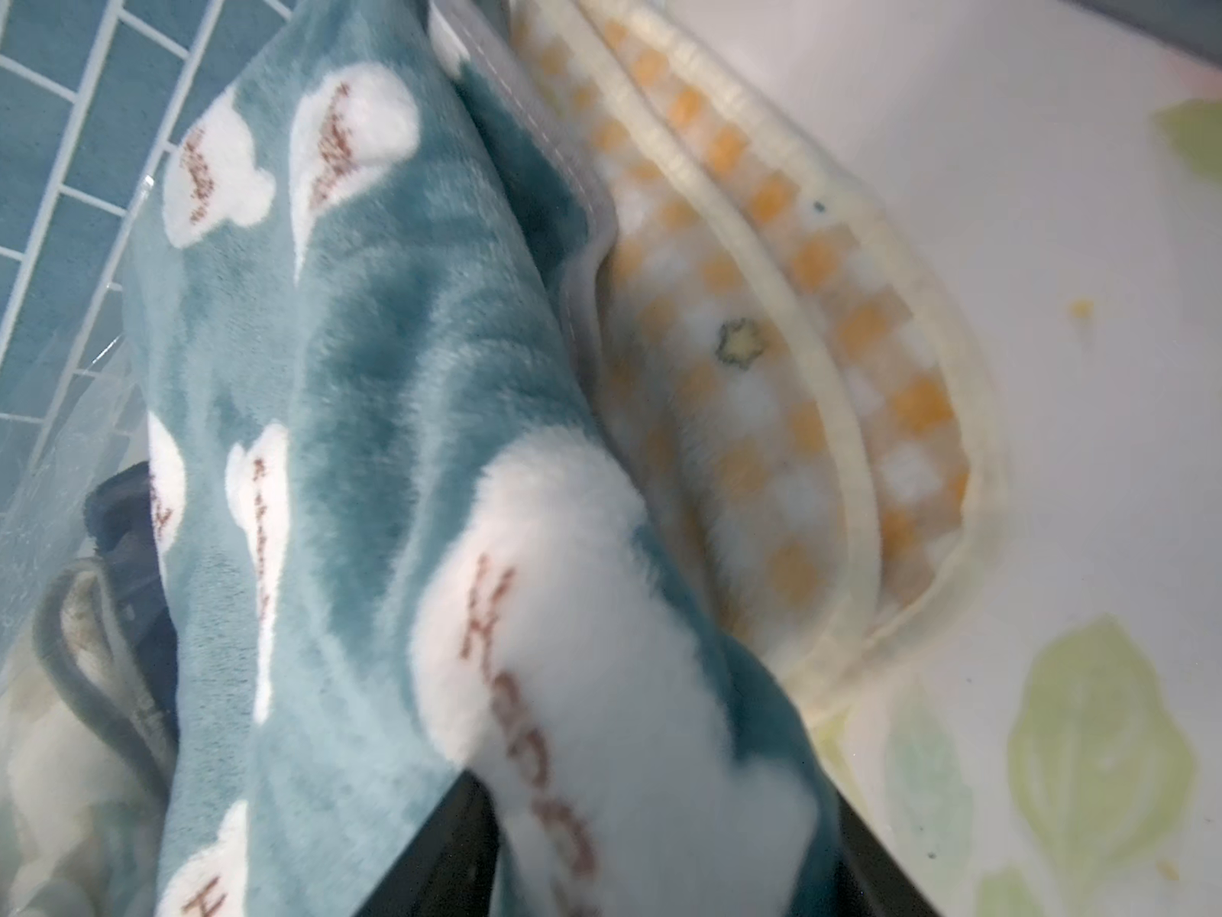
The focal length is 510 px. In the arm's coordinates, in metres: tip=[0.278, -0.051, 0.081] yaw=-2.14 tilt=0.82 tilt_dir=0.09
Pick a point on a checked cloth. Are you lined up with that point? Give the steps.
Checked cloth: pixel (772, 373)
Going straight down, the gripper lands at: (624, 764)
Gap right in the image ≈ 0.013 m
Gap up in the image ≈ 0.085 m
Image right, in the arm's axes = (cos(yaw), sin(yaw)) = (cos(-2.14), sin(-2.14)) = (-0.539, -0.842)
Image up, in the arm's axes = (-sin(yaw), cos(yaw)) = (0.842, -0.539)
Move = gap right × image right + gap up × image up = 0.013 × (-0.539, -0.842) + 0.085 × (0.842, -0.539) = (0.065, -0.057) m
New position = tip + move = (0.278, -0.051) + (0.065, -0.057) = (0.343, -0.108) m
Distance to move = √(0.065² + (-0.057)²) = 0.086 m
Lined up (within 0.02 m)? 0.086 ≥ 0.02, so no
